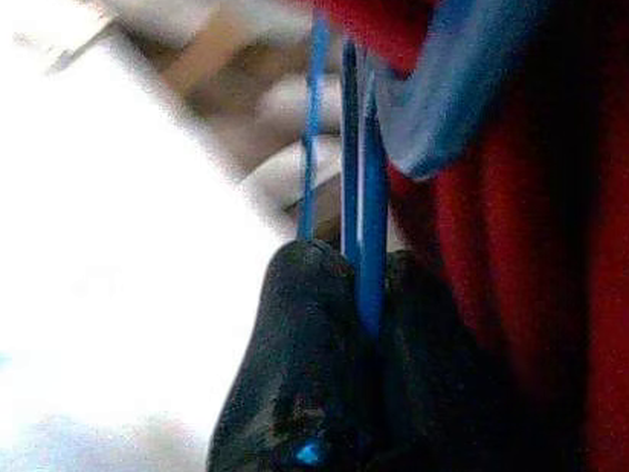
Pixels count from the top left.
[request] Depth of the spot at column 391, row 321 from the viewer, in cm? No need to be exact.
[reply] 7 cm
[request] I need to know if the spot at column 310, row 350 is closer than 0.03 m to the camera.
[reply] Nope
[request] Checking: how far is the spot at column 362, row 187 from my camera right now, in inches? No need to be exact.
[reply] 3 in
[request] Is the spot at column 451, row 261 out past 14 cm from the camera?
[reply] Nope
